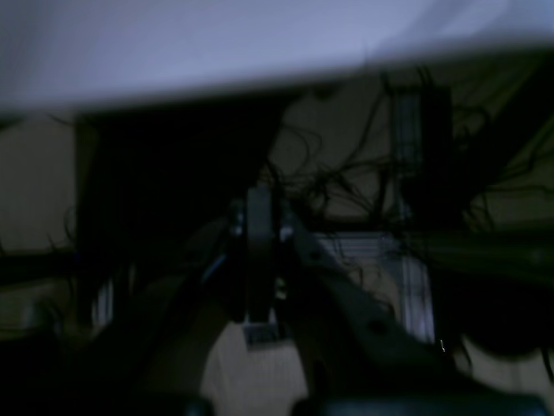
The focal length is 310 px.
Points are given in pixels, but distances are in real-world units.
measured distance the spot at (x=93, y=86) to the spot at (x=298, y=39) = 10.2 cm.
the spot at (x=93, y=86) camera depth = 15.0 cm.
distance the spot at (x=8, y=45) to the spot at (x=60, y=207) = 67.6 cm.
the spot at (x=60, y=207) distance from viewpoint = 71.5 cm.
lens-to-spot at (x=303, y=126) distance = 71.6 cm.
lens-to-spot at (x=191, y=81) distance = 14.4 cm.
